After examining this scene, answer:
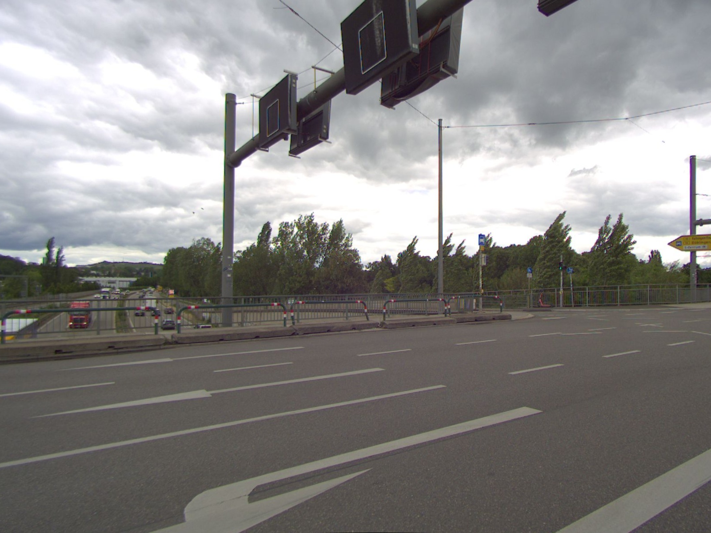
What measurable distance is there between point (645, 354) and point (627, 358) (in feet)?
2.18

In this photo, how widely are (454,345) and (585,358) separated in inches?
111

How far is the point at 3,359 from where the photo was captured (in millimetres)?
9553

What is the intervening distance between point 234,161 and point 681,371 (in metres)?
13.5

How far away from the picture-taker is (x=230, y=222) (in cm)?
1551

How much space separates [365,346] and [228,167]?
872 centimetres

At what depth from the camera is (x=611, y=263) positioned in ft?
94.2

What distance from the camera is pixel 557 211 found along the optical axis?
34491 mm

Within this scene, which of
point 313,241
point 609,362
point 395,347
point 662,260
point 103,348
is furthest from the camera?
point 313,241

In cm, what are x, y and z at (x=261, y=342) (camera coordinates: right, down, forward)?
(-238, 184, 1123)

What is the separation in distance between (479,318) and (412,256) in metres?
31.7

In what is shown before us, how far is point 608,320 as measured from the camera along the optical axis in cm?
1604

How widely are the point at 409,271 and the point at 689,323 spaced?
34.0 m

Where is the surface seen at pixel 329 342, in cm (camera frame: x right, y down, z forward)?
(-64, 182, 1101)

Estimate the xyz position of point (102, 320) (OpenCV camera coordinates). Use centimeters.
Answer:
(-733, 150, 1313)

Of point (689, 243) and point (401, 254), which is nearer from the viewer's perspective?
point (689, 243)

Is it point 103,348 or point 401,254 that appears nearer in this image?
point 103,348

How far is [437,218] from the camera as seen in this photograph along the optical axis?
2736 centimetres

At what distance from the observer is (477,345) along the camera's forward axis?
390 inches

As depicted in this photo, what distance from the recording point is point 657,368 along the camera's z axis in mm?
6930

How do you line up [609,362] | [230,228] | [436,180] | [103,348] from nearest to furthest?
[609,362]
[103,348]
[230,228]
[436,180]

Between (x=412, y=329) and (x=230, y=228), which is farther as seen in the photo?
(x=230, y=228)

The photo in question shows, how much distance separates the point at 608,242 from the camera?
2993cm
